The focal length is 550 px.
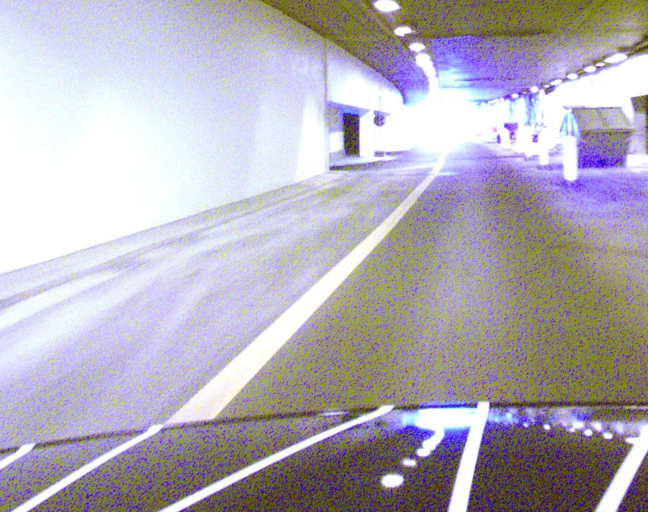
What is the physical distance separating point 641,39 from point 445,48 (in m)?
7.03

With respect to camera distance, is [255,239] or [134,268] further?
[255,239]

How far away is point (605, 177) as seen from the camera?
45.6ft

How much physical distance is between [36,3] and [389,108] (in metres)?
26.4

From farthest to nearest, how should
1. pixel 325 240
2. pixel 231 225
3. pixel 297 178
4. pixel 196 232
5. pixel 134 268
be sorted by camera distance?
pixel 297 178
pixel 231 225
pixel 196 232
pixel 325 240
pixel 134 268

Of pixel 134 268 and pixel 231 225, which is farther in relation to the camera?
pixel 231 225

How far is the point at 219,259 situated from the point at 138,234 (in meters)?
1.63

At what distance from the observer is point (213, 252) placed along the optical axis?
8.56 metres

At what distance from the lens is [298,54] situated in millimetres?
14715

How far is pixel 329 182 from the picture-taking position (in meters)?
16.2

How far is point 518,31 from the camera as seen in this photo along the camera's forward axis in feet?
47.4

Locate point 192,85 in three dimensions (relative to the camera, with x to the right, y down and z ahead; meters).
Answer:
(-2.18, -2.91, 9.93)

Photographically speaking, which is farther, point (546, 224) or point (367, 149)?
point (367, 149)

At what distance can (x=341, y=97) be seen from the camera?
63.8 ft

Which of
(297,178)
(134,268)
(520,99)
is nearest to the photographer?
(134,268)

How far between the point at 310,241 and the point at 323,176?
358 inches

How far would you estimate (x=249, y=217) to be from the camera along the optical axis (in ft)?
36.2

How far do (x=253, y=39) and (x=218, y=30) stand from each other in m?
1.55

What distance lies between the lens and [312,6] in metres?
11.9

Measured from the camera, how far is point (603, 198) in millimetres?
10533

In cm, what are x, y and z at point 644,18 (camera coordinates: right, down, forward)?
(833, -608, 1211)

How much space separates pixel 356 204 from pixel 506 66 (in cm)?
1624

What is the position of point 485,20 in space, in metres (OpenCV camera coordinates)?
(4.05, -5.99, 12.99)
